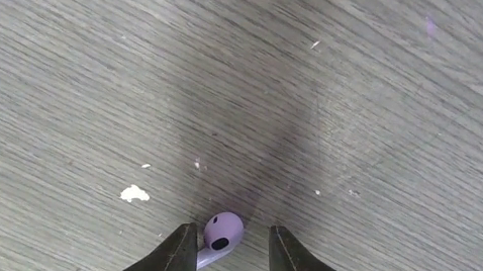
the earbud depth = 14 centimeters
